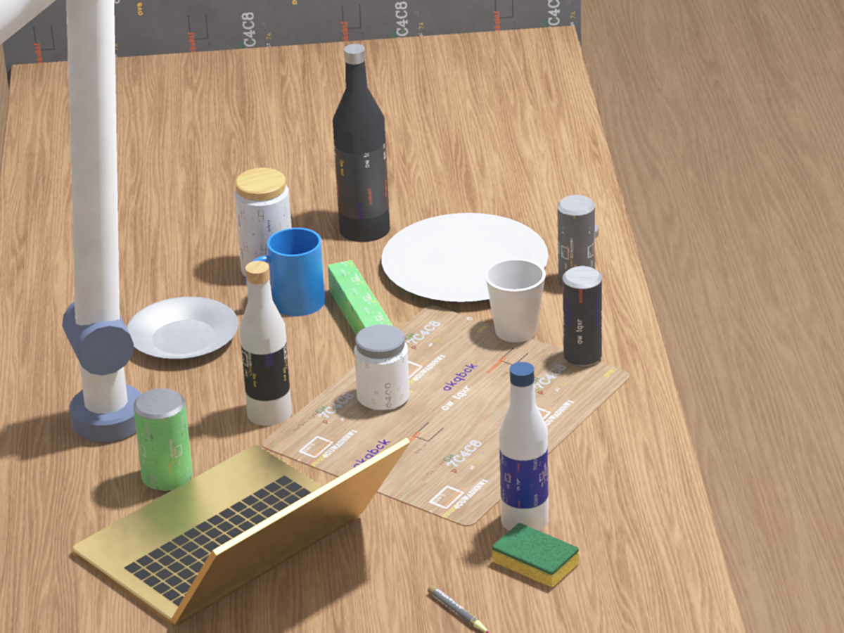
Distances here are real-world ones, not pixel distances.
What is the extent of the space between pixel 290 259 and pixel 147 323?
0.738 ft

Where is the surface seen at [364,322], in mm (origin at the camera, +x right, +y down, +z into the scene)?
(-79, 8, 3661)

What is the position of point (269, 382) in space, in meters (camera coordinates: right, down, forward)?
(-0.201, 0.088, 3.506)

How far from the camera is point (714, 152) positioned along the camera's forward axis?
5.427 metres

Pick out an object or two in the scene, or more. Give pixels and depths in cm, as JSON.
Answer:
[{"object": "cup", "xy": [515, 297], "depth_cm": 363.2}]

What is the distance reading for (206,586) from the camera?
3.140 meters

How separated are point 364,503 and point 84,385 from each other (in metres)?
0.441

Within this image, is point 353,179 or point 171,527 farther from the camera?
point 353,179

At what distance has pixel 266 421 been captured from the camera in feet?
11.615

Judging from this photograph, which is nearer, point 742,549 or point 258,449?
point 258,449

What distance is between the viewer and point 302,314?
12.344 feet

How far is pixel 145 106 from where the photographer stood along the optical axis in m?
4.301

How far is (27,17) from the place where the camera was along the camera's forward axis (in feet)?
10.442

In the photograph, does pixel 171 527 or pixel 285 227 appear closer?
pixel 171 527

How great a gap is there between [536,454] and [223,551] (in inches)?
17.22

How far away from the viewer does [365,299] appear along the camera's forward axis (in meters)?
3.709

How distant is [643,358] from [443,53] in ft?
3.132

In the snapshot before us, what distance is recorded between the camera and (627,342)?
367.7cm
